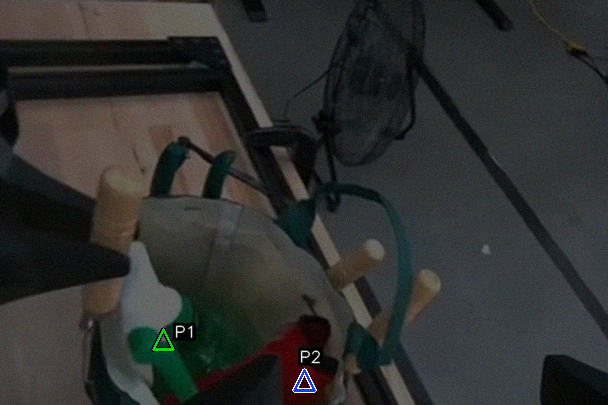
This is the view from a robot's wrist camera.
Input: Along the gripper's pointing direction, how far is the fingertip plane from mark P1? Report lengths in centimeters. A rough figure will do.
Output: 16
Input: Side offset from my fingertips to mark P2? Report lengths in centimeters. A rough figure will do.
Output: left 5
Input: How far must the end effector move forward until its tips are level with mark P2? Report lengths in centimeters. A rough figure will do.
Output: 19
